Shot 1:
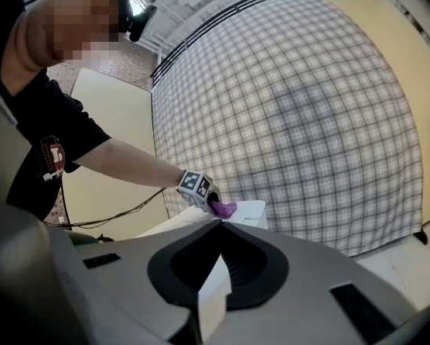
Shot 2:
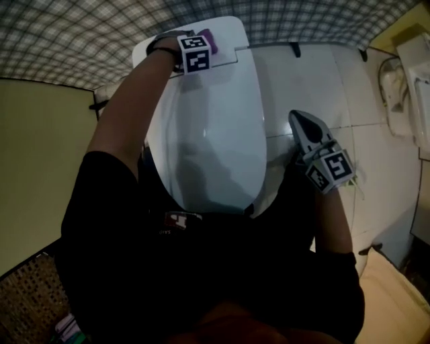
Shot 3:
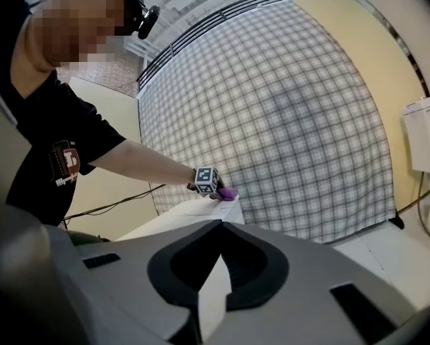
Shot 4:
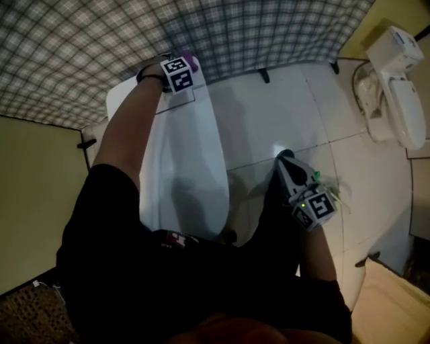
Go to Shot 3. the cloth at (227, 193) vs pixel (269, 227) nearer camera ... the cloth at (227, 193)
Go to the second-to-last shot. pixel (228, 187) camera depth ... 71 cm
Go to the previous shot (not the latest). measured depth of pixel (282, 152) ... 54 cm
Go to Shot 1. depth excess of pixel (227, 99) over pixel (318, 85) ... 27 cm
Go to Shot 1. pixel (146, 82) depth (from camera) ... 247 cm
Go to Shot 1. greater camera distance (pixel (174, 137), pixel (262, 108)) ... pixel (174, 137)
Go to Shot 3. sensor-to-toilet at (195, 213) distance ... 49 cm
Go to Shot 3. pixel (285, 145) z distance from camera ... 53 cm
